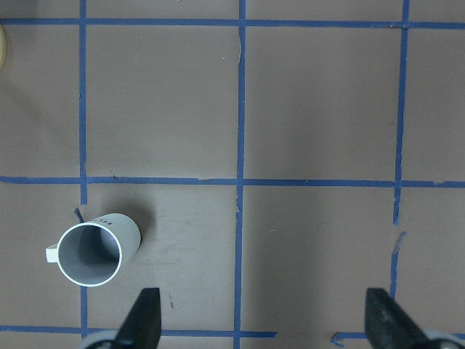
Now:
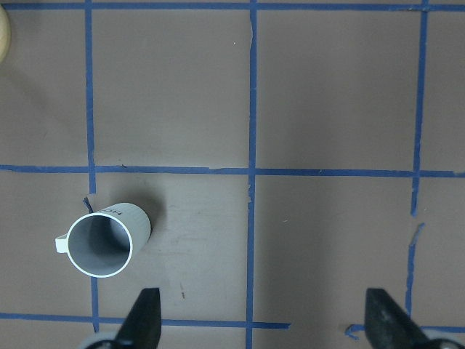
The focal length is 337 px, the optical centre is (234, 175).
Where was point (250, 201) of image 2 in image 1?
[238, 210]
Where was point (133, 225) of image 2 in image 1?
[123, 235]
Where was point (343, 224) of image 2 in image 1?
[328, 233]
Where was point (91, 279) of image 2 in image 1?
[81, 289]
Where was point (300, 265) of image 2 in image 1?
[287, 273]
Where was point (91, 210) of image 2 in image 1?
[81, 220]
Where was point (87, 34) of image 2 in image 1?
[80, 49]
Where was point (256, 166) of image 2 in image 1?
[244, 177]
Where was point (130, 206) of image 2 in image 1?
[120, 216]
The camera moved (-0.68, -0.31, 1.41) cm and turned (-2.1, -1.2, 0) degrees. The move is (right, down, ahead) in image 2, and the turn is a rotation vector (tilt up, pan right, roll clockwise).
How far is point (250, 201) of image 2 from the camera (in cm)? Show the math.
In image 1: (238, 210)
Lens distortion: small
With the camera's turn undone = (238, 210) rotated by (2.1, 1.2, 0) degrees = (245, 198)
Disparity in x = 245 - 250 = -5 px, too small to triangulate
Depth by eye ≈ 50.8 cm
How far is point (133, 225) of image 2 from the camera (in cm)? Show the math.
In image 1: (123, 235)
Lens distortion: small
With the camera's turn undone = (123, 235) rotated by (2.1, 1.2, 0) degrees = (131, 222)
Disparity in y = 222 - 225 = -3 px, too small to triangulate
Depth by eye ≈ 44.2 cm
